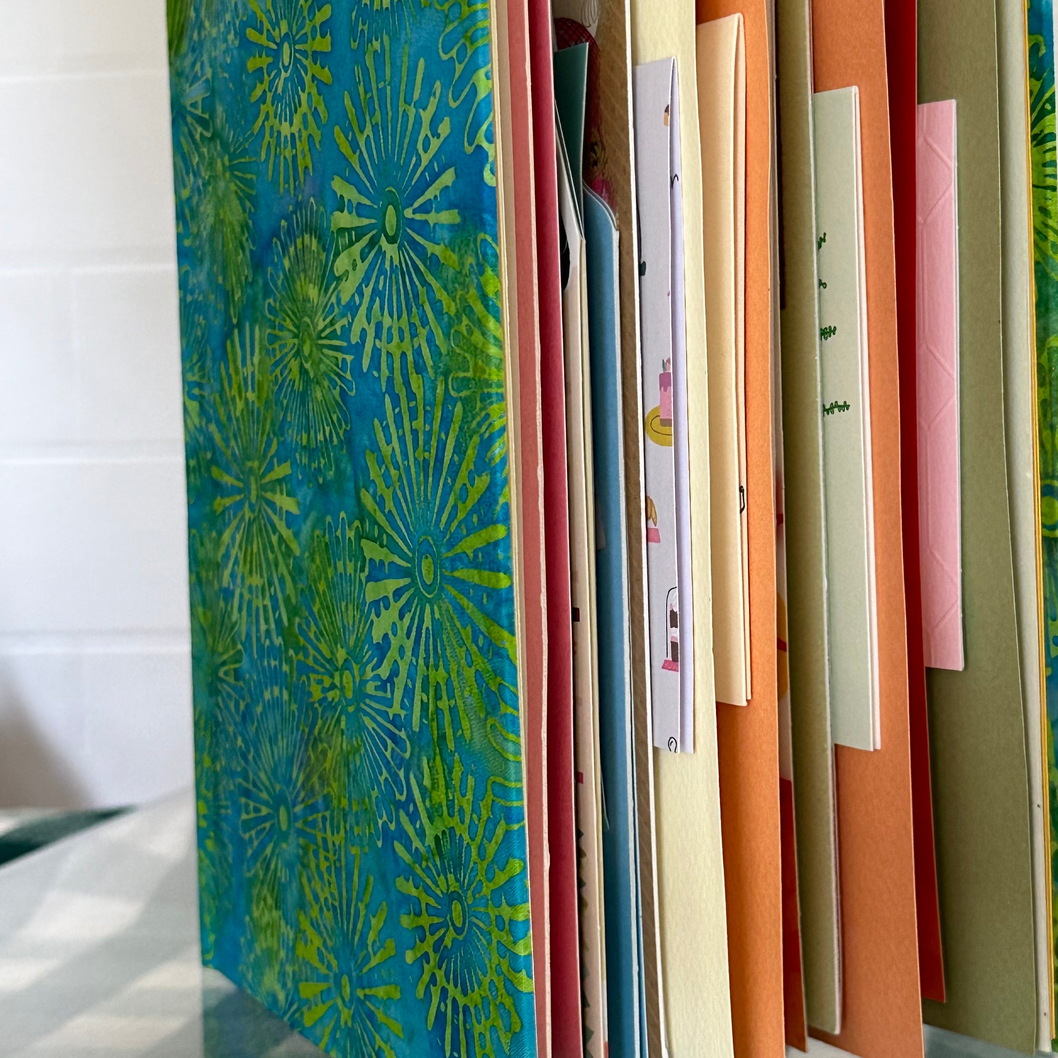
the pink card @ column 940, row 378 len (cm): 11.5
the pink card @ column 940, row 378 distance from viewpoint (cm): 38.6
